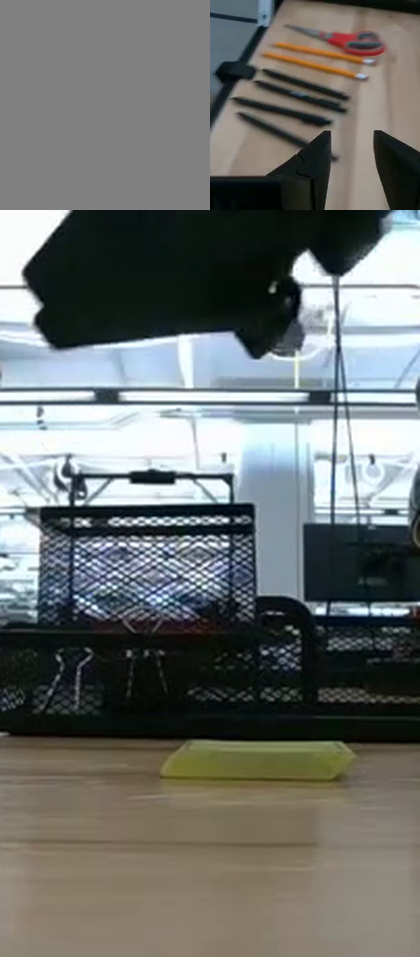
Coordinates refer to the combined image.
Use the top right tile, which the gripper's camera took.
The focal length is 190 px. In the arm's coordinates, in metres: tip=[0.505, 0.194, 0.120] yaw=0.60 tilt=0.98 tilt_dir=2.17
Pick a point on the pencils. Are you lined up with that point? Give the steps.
Pencils: at (314, 66)
Spot straight below the gripper: (341, 186)
Error right in the image ≈ -0.040 m
Error up in the image ≈ 0.175 m
Image right, in the arm's axes = (cos(yaw), sin(yaw)) = (cos(0.60), sin(0.60)) = (0.825, 0.565)
Image up, in the arm's axes = (-sin(yaw), cos(yaw)) = (-0.565, 0.825)
Move = error right × image right + error up × image up = -0.040 × (0.825, 0.565) + 0.175 × (-0.565, 0.825) = (-0.132, 0.122) m
Target = tip + move = (0.505, 0.194) + (-0.132, 0.122) = (0.373, 0.316) m
Length of the move = √((-0.132)² + 0.122²) = 0.180 m
Lined up (within 0.02 m)? 0.180 ≥ 0.02, so no
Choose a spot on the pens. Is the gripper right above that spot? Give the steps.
Pens: at (294, 96)
Spot straight below the gripper: (341, 186)
Error right in the image ≈ -0.063 m
Error up in the image ≈ 0.115 m
Image right, in the arm's axes = (cos(yaw), sin(yaw)) = (cos(0.60), sin(0.60)) = (0.825, 0.565)
Image up, in the arm's axes = (-sin(yaw), cos(yaw)) = (-0.565, 0.825)
Move = error right × image right + error up × image up = -0.063 × (0.825, 0.565) + 0.115 × (-0.565, 0.825) = (-0.117, 0.059) m
Target = tip + move = (0.505, 0.194) + (-0.117, 0.059) = (0.388, 0.253) m
Length of the move = √((-0.117)² + 0.059²) = 0.131 m
Lined up (within 0.02 m)? 0.131 ≥ 0.02, so no
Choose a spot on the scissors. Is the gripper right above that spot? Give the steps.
Scissors: at (344, 39)
Spot straight below the gripper: (341, 186)
Error right in the image ≈ 0.009 m
Error up in the image ≈ 0.234 m
Image right, in the arm's axes = (cos(yaw), sin(yaw)) = (cos(0.60), sin(0.60)) = (0.825, 0.565)
Image up, in the arm's axes = (-sin(yaw), cos(yaw)) = (-0.565, 0.825)
Move = error right × image right + error up × image up = 0.009 × (0.825, 0.565) + 0.234 × (-0.565, 0.825) = (-0.125, 0.198) m
Target = tip + move = (0.505, 0.194) + (-0.125, 0.198) = (0.380, 0.392) m
Length of the move = √((-0.125)² + 0.198²) = 0.234 m
Lined up (within 0.02 m)? 0.234 ≥ 0.02, so no
